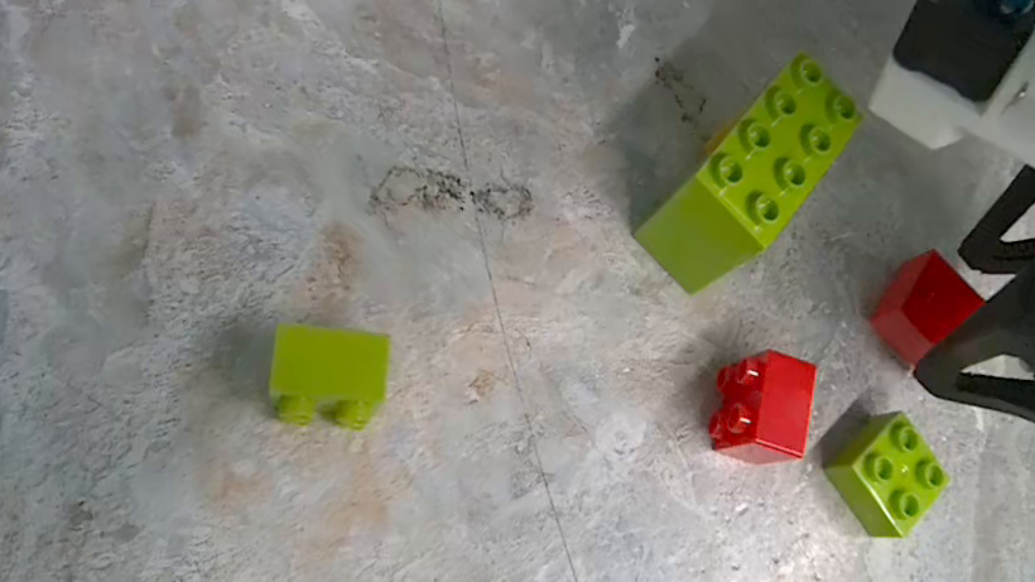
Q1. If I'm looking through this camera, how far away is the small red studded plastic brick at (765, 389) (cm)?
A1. 29 cm

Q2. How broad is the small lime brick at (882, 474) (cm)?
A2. 4 cm

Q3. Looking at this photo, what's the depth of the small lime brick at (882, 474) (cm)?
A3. 31 cm

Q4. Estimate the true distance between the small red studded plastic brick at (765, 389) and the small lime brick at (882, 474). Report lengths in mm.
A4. 61 mm

